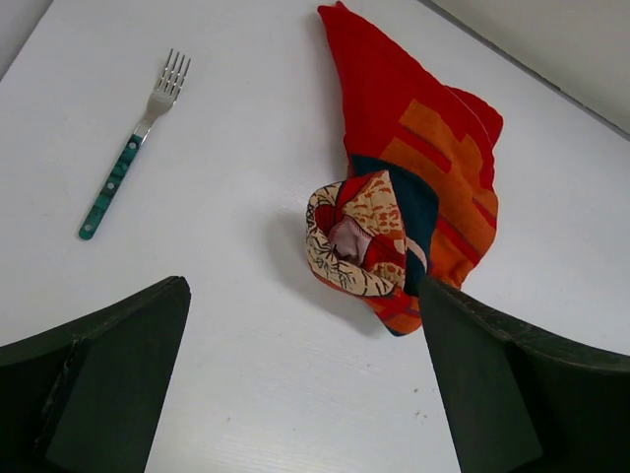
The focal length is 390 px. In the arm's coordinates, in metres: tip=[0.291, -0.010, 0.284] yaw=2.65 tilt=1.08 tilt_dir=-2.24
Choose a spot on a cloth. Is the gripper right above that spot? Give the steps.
Cloth: at (411, 214)
Spot straight below the gripper: (233, 296)
Error right in the image ≈ 0.187 m
Error up in the image ≈ 0.089 m
Image right, in the arm's axes = (cos(yaw), sin(yaw)) = (cos(2.65), sin(2.65)) = (-0.882, 0.472)
Image up, in the arm's axes = (-sin(yaw), cos(yaw)) = (-0.472, -0.882)
Move = error right × image right + error up × image up = 0.187 × (-0.882, 0.472) + 0.089 × (-0.472, -0.882) = (-0.207, 0.010) m
Goal = tip + move = (0.291, -0.010) + (-0.207, 0.010) = (0.084, 0.000) m
Distance to move = √((-0.207)² + 0.010²) = 0.207 m
Lined up (within 0.02 m)? 0.207 ≥ 0.02, so no
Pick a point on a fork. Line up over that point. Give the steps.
Fork: at (167, 89)
Spot straight below the gripper: (233, 296)
Error right in the image ≈ -0.077 m
Error up in the image ≈ 0.220 m
Image right, in the arm's axes = (cos(yaw), sin(yaw)) = (cos(2.65), sin(2.65)) = (-0.882, 0.472)
Image up, in the arm's axes = (-sin(yaw), cos(yaw)) = (-0.472, -0.882)
Move = error right × image right + error up × image up = -0.077 × (-0.882, 0.472) + 0.220 × (-0.472, -0.882) = (-0.036, -0.230) m
Goal = tip + move = (0.291, -0.010) + (-0.036, -0.230) = (0.255, -0.240) m
Distance to move = √((-0.036)² + (-0.230)²) = 0.233 m
Lined up to begin with (within 0.02 m)? 0.233 ≥ 0.02, so no
